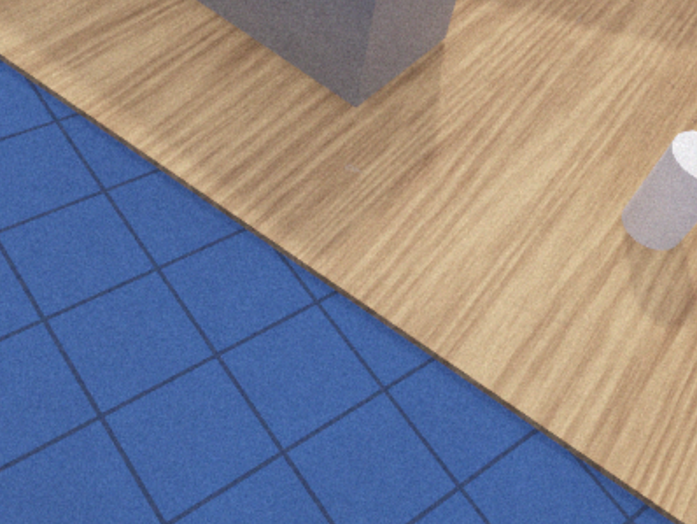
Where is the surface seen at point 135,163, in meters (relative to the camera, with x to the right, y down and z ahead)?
(-0.055, -0.025, 0.187)

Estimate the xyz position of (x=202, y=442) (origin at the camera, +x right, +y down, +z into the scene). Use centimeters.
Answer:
(-3.1, 3.8, 14.5)

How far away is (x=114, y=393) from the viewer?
149 mm

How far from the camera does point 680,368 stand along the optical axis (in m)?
0.169

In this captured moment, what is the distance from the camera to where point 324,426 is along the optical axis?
15.1 cm

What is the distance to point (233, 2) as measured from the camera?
212 mm

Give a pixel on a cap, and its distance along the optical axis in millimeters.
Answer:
(680, 190), 174 millimeters

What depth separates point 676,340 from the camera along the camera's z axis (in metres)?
0.174

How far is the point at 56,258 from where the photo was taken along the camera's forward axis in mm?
167

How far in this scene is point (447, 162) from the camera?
0.199 m

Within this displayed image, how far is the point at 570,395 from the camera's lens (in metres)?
0.161
